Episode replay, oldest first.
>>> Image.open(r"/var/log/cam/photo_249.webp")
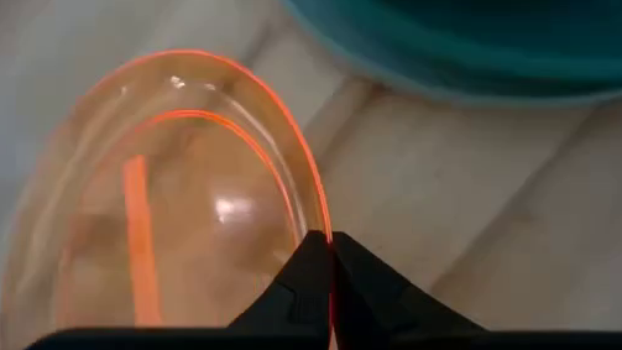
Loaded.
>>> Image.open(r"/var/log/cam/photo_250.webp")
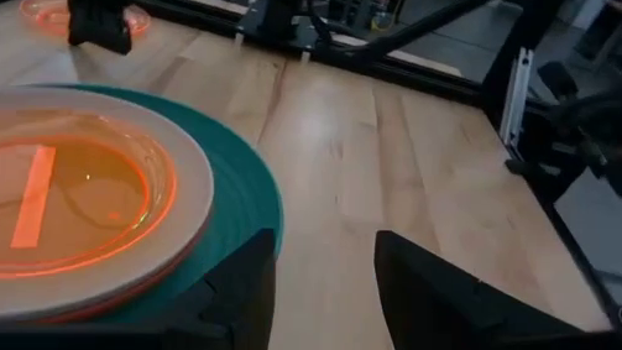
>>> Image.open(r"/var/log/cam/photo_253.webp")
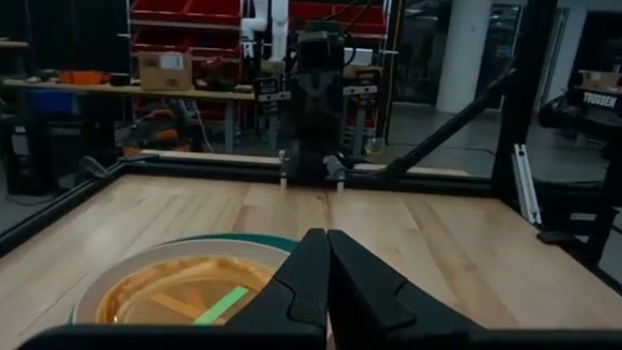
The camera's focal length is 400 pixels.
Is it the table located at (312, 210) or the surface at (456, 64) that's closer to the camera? the table located at (312, 210)
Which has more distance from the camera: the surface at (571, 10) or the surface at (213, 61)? the surface at (571, 10)
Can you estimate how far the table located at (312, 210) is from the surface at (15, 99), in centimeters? 347 cm
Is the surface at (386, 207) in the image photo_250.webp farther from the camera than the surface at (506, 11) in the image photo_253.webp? no
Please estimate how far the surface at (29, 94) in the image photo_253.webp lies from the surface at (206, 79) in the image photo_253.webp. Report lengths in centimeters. 126 cm
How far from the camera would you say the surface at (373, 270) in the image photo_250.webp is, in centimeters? 32 cm
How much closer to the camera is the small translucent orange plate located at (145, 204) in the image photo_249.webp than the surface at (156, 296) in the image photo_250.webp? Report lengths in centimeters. 4 cm
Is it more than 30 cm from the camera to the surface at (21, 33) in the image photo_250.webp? yes
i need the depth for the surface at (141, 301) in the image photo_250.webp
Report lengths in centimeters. 21 cm
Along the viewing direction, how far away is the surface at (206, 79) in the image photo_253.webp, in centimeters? 299 cm
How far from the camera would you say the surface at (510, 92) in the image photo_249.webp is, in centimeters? 16 cm
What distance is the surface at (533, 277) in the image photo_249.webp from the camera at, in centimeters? 15 cm
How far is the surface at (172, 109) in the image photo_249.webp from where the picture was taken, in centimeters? 19 cm
